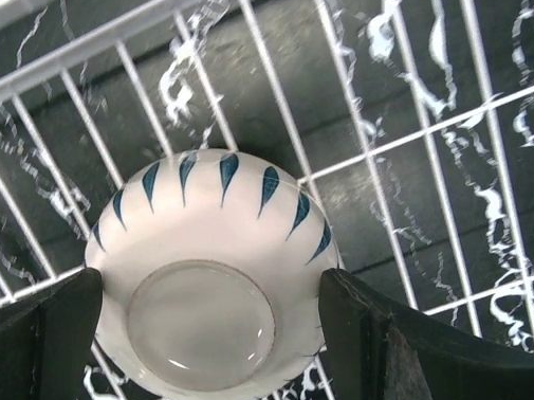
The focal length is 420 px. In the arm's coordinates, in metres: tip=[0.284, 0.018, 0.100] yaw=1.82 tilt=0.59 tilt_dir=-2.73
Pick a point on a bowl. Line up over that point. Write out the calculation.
Bowl: pixel (209, 249)
Going straight down, the gripper lands at: (210, 276)
Error right in the image ≈ 0.002 m
Error up in the image ≈ 0.014 m
Image right, in the arm's axes = (cos(yaw), sin(yaw)) = (cos(1.82), sin(1.82)) = (-0.247, 0.969)
Image up, in the arm's axes = (-sin(yaw), cos(yaw)) = (-0.969, -0.247)
Move = error right × image right + error up × image up = 0.002 × (-0.247, 0.969) + 0.014 × (-0.969, -0.247) = (-0.014, -0.002) m
Target = tip + move = (0.284, 0.018) + (-0.014, -0.002) = (0.270, 0.016) m
Length of the move = √((-0.014)² + (-0.002)²) = 0.014 m
Lined up before the move (within 0.02 m)? 0.014 < 0.02, so yes
